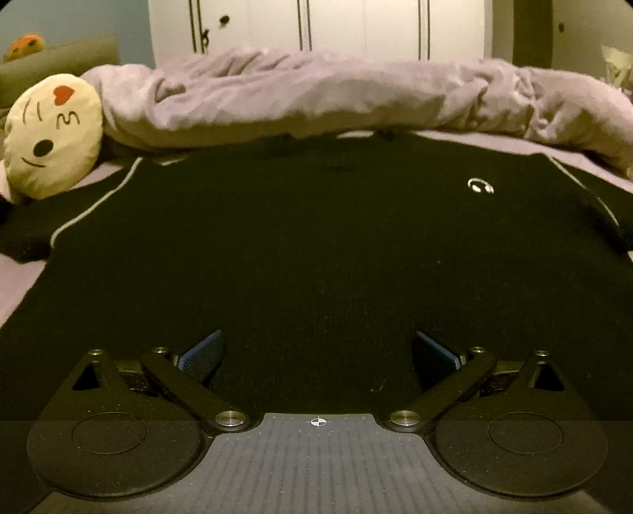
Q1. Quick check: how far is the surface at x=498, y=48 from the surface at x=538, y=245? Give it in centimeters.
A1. roughly 403.0 cm

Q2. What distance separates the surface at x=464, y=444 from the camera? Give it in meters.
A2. The camera is 0.049 m from the surface at x=464, y=444.

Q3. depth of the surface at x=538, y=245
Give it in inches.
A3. The depth is 7.3 in.

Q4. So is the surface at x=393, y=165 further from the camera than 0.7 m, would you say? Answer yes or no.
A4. No.

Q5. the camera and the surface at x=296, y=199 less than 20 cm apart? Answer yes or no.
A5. No.

